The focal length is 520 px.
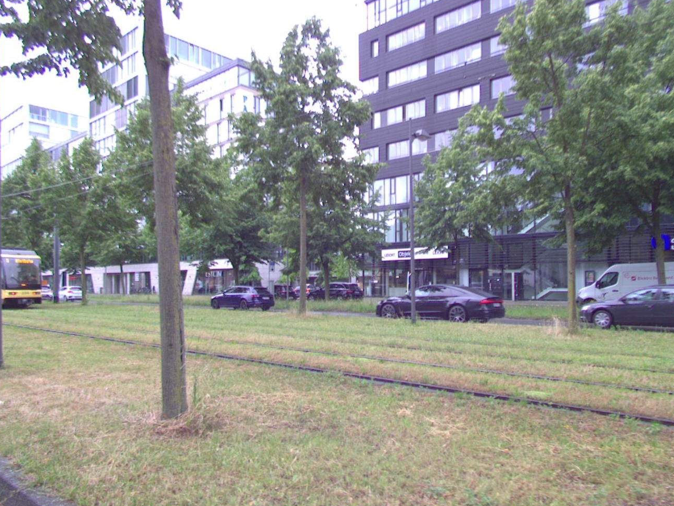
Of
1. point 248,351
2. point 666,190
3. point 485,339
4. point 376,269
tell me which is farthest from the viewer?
point 376,269

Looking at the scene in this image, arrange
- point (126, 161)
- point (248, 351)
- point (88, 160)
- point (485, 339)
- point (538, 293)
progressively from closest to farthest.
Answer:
point (248, 351) → point (485, 339) → point (126, 161) → point (88, 160) → point (538, 293)

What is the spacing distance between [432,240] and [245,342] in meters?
17.2

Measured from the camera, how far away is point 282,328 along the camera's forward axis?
16101 mm

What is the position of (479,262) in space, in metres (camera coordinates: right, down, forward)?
(12.16, 0.76, 43.95)

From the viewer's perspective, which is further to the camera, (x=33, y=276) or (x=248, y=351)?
(x=33, y=276)

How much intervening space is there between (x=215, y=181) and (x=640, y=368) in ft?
71.1

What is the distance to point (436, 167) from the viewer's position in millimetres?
29051

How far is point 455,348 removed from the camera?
10632mm

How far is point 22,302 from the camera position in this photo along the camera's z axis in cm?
2819

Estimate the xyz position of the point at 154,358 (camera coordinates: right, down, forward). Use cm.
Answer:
(-344, 195, 978)

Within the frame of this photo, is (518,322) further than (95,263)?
No

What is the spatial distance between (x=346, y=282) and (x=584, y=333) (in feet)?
164

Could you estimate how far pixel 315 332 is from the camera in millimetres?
14414

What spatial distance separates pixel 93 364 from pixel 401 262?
38328mm

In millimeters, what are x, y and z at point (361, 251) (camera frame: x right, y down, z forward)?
(1558, -58, 32651)

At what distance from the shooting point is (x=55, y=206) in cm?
3262

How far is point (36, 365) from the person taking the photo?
9.02m

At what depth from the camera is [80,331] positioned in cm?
1563

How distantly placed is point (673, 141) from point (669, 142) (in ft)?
0.37

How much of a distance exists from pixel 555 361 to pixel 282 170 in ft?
49.7

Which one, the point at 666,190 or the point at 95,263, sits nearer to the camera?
the point at 666,190

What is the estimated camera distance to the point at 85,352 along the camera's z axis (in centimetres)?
1091
